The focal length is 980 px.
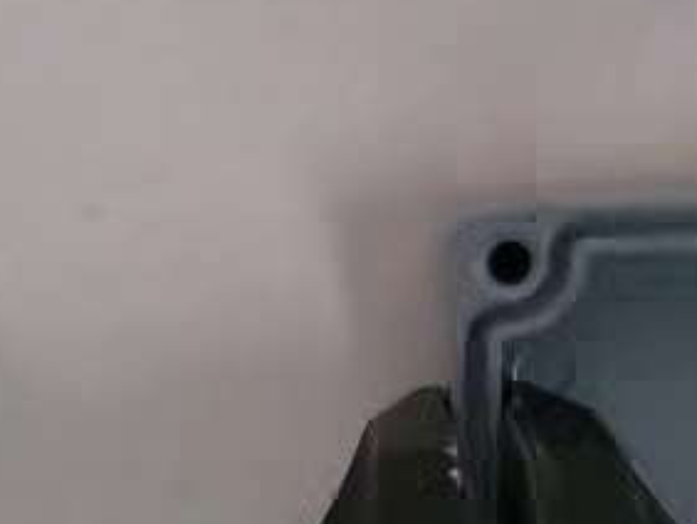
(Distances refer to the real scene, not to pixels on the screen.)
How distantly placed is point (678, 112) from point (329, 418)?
48 millimetres

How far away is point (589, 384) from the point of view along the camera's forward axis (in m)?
0.097

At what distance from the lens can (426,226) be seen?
0.101 m

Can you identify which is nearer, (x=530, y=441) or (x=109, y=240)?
(x=530, y=441)

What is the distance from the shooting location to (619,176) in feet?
0.325

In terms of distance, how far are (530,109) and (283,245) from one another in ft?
0.093

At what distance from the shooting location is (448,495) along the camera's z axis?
74 millimetres

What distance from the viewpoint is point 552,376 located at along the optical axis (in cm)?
9.6

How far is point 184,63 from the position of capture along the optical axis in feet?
0.324

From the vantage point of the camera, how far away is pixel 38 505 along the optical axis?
0.106 meters

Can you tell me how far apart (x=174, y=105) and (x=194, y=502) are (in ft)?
0.139

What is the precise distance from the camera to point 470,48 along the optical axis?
0.321 ft

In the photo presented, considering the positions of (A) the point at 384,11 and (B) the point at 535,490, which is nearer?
(B) the point at 535,490

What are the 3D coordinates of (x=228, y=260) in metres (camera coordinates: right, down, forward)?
(-0.012, 0.000, 0.102)

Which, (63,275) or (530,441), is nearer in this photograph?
(530,441)

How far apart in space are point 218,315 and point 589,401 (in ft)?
0.128

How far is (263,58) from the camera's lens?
0.323 feet

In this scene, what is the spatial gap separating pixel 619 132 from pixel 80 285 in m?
0.057

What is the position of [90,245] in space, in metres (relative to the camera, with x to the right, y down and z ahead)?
(-0.026, -0.002, 0.102)

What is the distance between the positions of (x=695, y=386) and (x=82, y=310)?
6.3 centimetres

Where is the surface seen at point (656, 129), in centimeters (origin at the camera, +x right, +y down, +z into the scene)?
(3.1, -1.3, 9.8)
